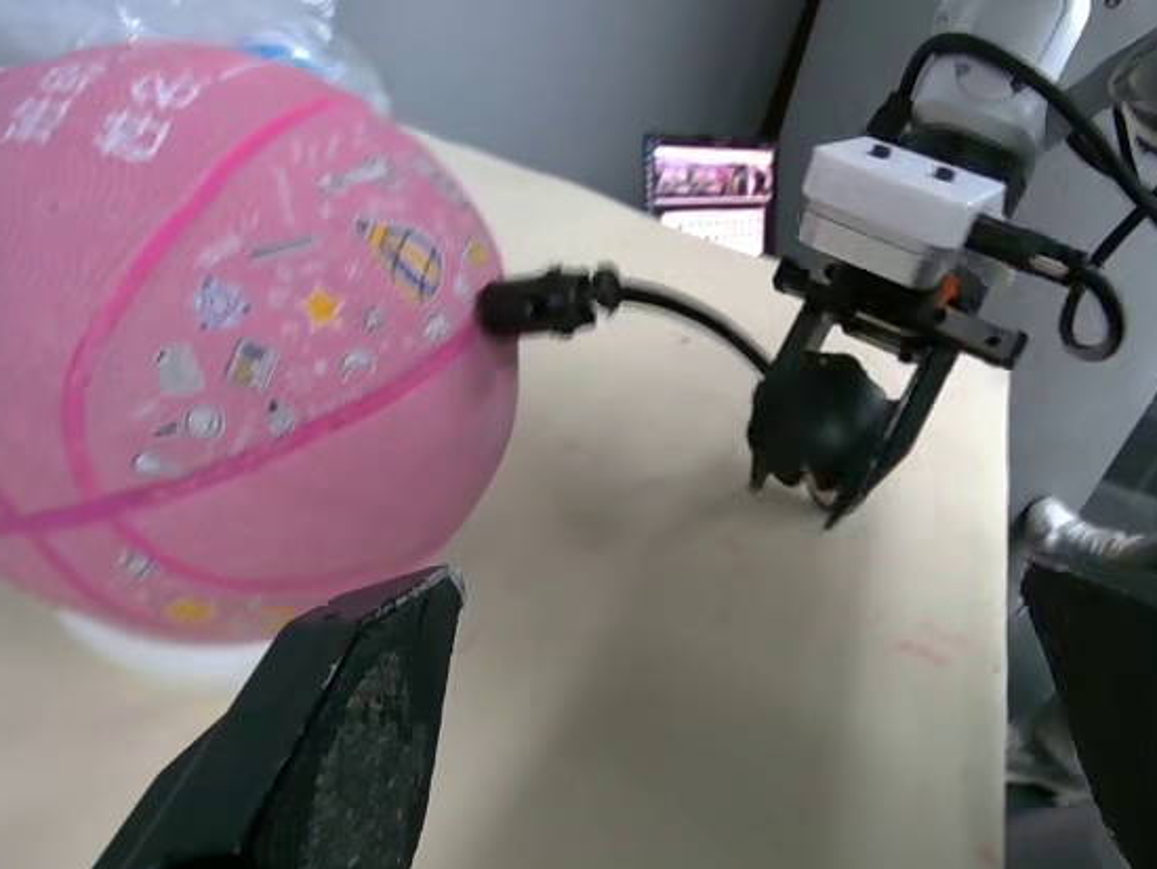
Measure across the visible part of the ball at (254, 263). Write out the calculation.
True size ~ 14.9 cm
Opposite edges: (254, 57), (254, 638)
Apparent size = 638 - 57 = 581 px
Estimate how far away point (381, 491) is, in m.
0.221
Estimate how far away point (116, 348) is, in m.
0.170
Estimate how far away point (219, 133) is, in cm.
18.5
